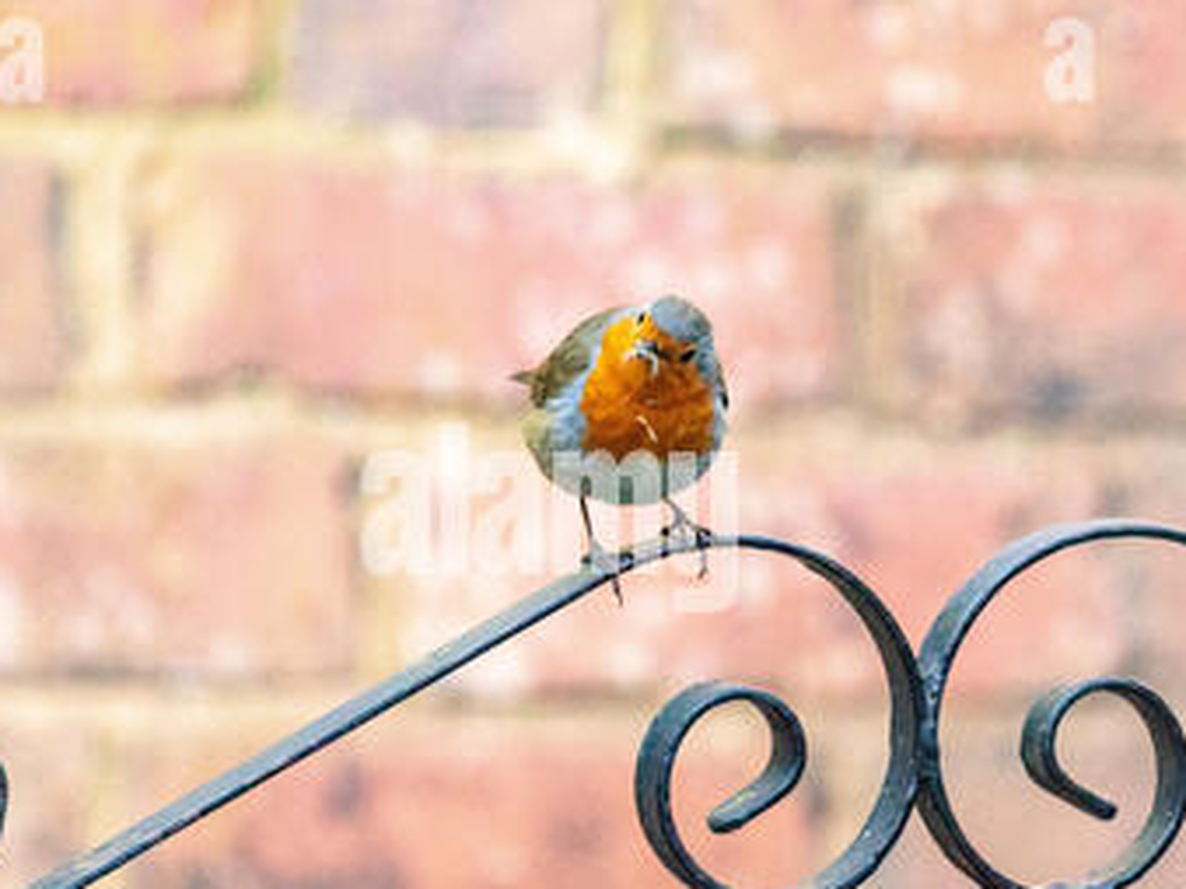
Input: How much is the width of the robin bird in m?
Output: 0.08 metres
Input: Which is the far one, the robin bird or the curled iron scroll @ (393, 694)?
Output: the robin bird
